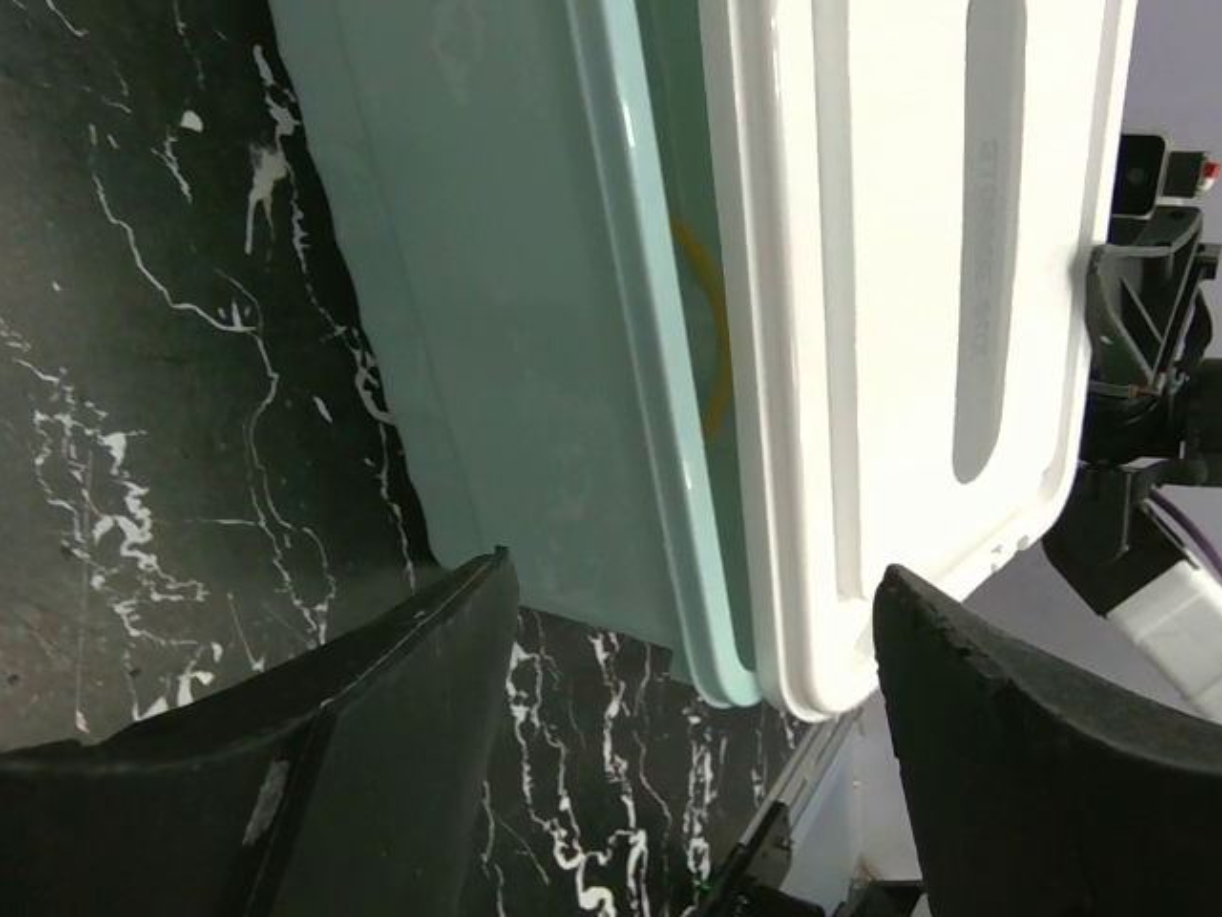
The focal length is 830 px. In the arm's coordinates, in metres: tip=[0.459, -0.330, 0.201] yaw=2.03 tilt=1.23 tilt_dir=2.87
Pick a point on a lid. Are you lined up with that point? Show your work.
Lid: pixel (915, 119)
Spot straight below the gripper: (130, 497)
Offset right in the picture ≈ 0.135 m
Offset up in the picture ≈ 0.114 m
Picture right, in the arm's axes = (cos(yaw), sin(yaw)) = (cos(2.03), sin(2.03)) = (-0.443, 0.896)
Picture up, in the arm's axes = (-sin(yaw), cos(yaw)) = (-0.896, -0.443)
Move = offset right · picture right + offset up · picture up = 0.135 · (-0.443, 0.896) + 0.114 · (-0.896, -0.443) = (-0.162, 0.070) m
New position = tip + move = (0.459, -0.330) + (-0.162, 0.070) = (0.297, -0.260) m
Length of the move = √((-0.162)² + 0.070²) = 0.176 m
Lined up (within 0.02 m)? 0.176 ≥ 0.02, so no
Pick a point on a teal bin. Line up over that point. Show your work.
Teal bin: pixel (505, 167)
Spot straight below the gripper: (130, 497)
Offset right in the picture ≈ 0.045 m
Offset up in the picture ≈ 0.089 m
Picture right, in the arm's axes = (cos(yaw), sin(yaw)) = (cos(2.03), sin(2.03)) = (-0.443, 0.896)
Picture up, in the arm's axes = (-sin(yaw), cos(yaw)) = (-0.896, -0.443)
Move = offset right · picture right + offset up · picture up = 0.045 · (-0.443, 0.896) + 0.089 · (-0.896, -0.443) = (-0.100, 0.001) m
New position = tip + move = (0.459, -0.330) + (-0.100, 0.001) = (0.359, -0.329) m
Length of the move = √((-0.100)² + 0.001²) = 0.100 m
Lined up already (within 0.02 m)? 0.100 ≥ 0.02, so no
